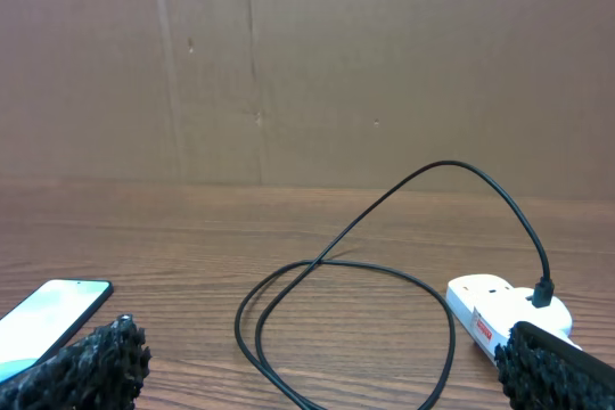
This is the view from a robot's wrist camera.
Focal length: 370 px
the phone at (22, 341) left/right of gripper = left
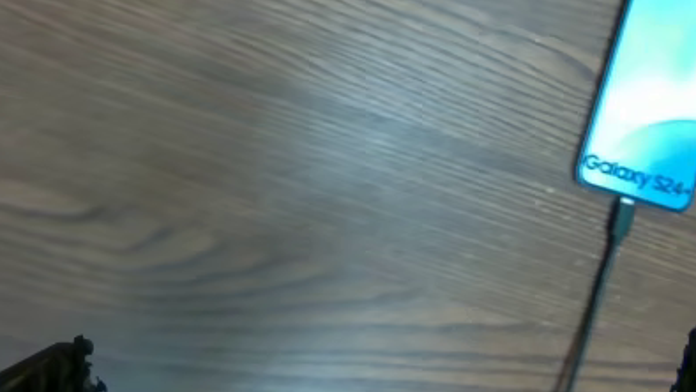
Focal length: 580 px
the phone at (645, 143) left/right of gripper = right
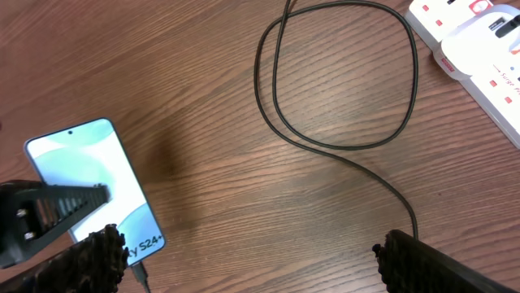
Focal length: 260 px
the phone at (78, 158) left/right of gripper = left
